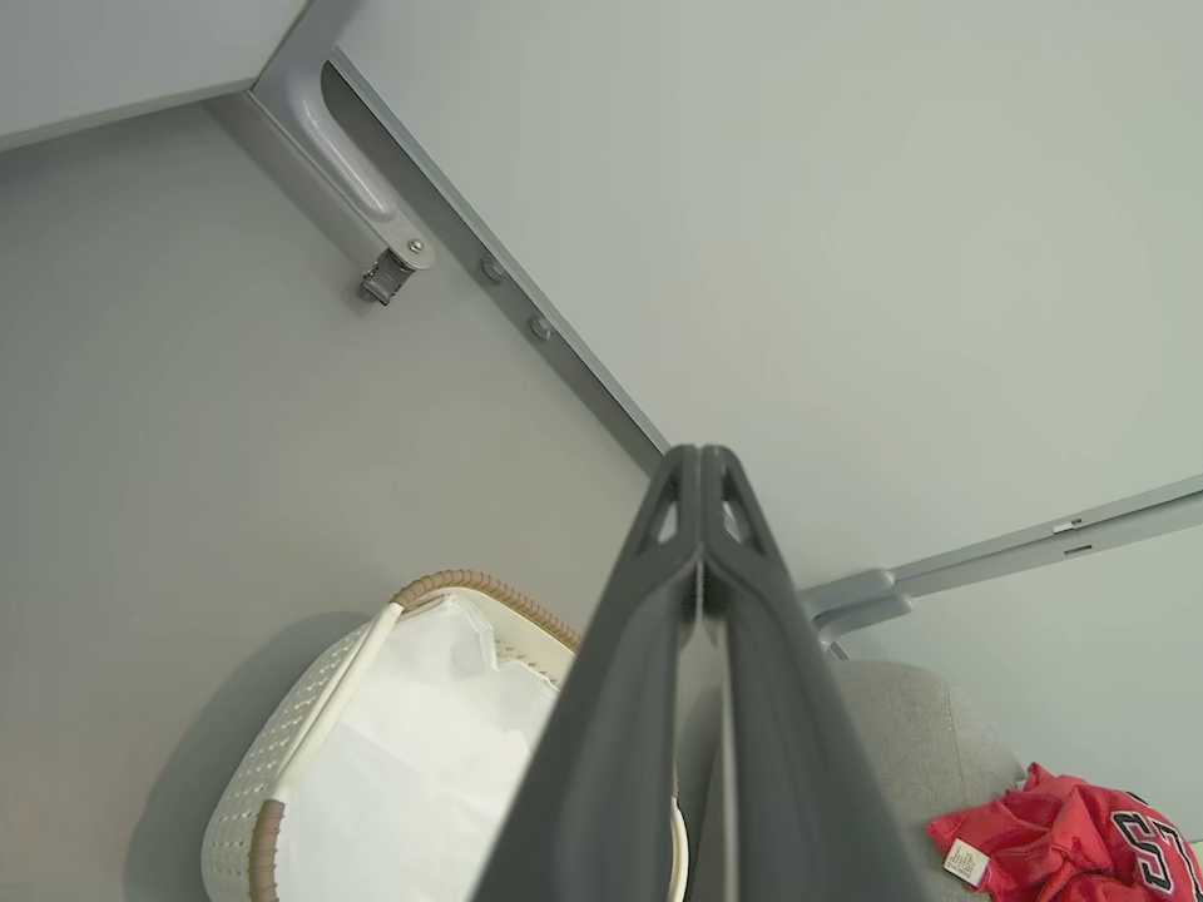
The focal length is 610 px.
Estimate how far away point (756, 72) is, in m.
0.564
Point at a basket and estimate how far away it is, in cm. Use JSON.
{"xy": [538, 640], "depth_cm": 48.3}
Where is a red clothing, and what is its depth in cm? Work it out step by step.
Location: (1078, 843)
Edge pixels: (930, 833), (1178, 833)
Span in the image = 1178 − 930 = 248 px
True span ≈ 21.3 cm
Depth = focal length × true span ÷ span in the image = 610 × 21.3 ÷ 248 = 52.4 cm
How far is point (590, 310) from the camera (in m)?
0.742
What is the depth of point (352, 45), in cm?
60.5
